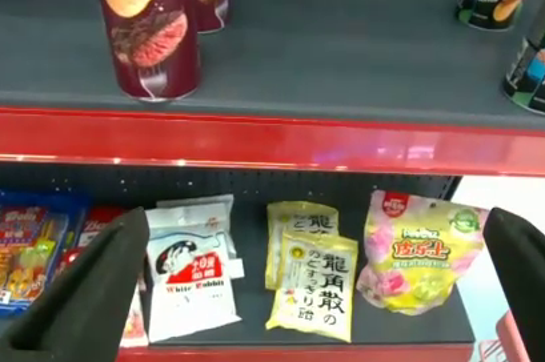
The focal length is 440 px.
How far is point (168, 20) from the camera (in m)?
0.287
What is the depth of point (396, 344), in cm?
68.5
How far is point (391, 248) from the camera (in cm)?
64.2
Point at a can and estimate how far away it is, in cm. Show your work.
Pixel: (151, 24)
Edge pixels: (110, 51), (197, 45)
Apparent size = √((197 - 110)² + (51 - 45)²) = 87 px
Real size ≈ 6.0 cm
Distance from the camera = focal length · real size / apparent size = 440 · 6.0 / 87 = 30.3 cm
